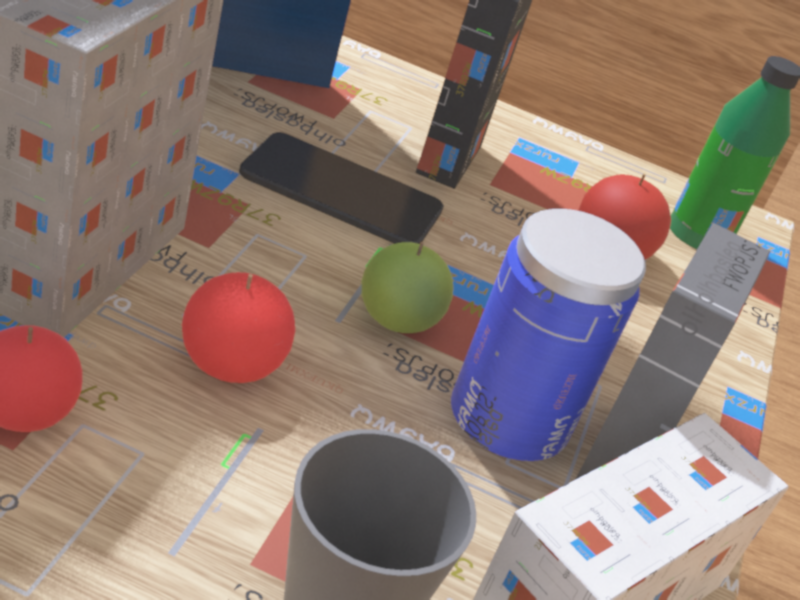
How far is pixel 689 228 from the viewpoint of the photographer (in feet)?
3.31

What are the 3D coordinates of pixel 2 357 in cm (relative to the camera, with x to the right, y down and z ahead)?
(-21.8, 3.2, 63.6)

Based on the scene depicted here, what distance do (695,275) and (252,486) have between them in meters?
0.29

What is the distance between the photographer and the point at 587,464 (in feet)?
2.43

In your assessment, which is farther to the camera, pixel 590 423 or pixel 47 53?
pixel 590 423

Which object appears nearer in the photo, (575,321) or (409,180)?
(575,321)

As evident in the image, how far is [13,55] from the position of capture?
62.4 cm

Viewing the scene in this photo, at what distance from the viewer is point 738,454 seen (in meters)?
0.67

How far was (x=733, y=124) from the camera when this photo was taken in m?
0.95

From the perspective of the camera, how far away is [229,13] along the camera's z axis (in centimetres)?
100.8

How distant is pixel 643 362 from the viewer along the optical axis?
0.68 meters

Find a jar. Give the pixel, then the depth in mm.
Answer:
(547, 333), 682 mm

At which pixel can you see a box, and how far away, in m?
[681,345], 0.666 m

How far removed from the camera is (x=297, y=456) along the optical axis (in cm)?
70.8

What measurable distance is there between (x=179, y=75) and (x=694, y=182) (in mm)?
476

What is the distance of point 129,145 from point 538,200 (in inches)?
16.49

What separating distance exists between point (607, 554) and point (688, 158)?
0.94 m

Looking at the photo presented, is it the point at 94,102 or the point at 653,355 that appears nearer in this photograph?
the point at 94,102

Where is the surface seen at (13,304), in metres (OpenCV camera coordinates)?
(-0.242, 0.003, 0.727)
